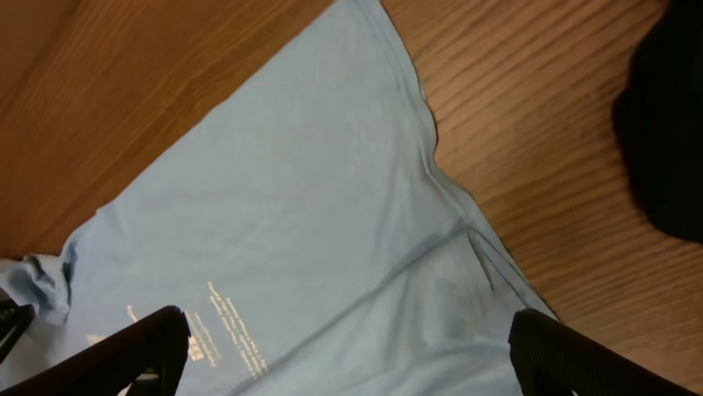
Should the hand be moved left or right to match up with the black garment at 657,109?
The side of the gripper that the black garment at 657,109 is on is the right.
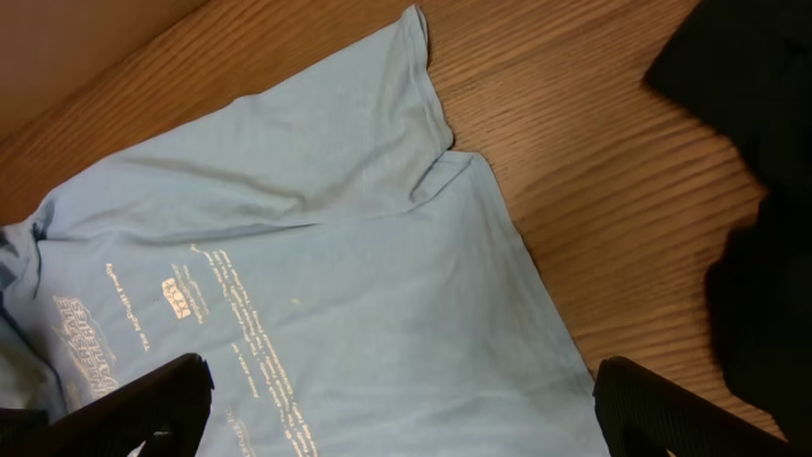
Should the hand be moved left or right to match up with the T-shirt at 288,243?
The side of the gripper that the T-shirt at 288,243 is on is the left.
